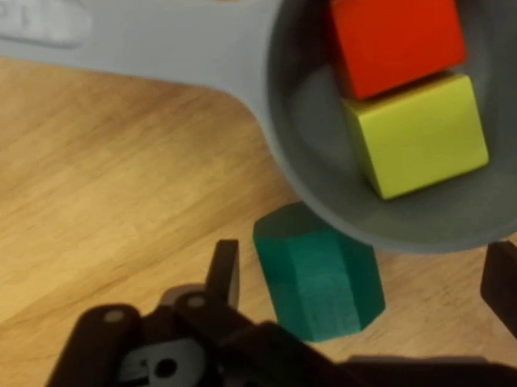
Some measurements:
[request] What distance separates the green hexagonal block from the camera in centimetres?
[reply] About 14.3 centimetres
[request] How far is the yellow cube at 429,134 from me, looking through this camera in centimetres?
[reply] About 13.5 centimetres
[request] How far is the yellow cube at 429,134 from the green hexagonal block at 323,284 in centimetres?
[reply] About 5.5 centimetres
